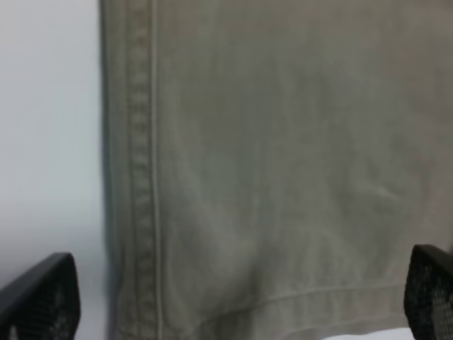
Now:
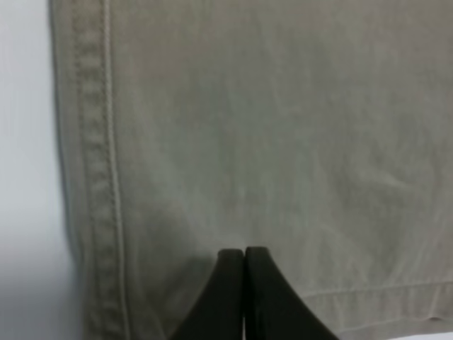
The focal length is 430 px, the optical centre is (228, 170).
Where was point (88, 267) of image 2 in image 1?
[128, 267]
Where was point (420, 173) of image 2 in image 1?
[405, 189]
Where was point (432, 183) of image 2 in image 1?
[415, 198]
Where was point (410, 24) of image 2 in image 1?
[402, 60]
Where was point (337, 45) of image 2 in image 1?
[339, 77]
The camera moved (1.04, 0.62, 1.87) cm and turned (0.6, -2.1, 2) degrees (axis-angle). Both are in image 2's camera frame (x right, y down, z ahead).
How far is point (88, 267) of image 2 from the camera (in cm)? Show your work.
Same point in image 1: (128, 267)
Lens distortion: small
Without the rotation = (128, 267) rotated by (-0.6, 2.1, -2) degrees = (148, 274)
Parallax in x = 148 - 88 = 60 px
Pixels from centre = 148 - 228 = -80 px
Depth = (focal length · move right - pixels from centre · move ahead) / parallax = (430 · 1.04 - (-80) · 1.87) / 60 = (447.2 - (-149.6)) / 60 = 596.8 / 60 = 9.9 cm
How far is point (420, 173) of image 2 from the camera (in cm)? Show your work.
Same point in image 1: (405, 189)
Lens distortion: small
Without the rotation = (405, 189) rotated by (-0.6, 2.1, -2) degrees = (424, 187)
Parallax in y = 187 - 173 = 14 px
Pixels from centre = 187 - 170 = 17 px
Depth = (focal length · move down - pixels from centre · move ahead) / parallax = (430 · 0.62 - 17 · 1.87) / 14 = (266.6 - 31.79) / 14 = 234.81 / 14 = 16.8 cm
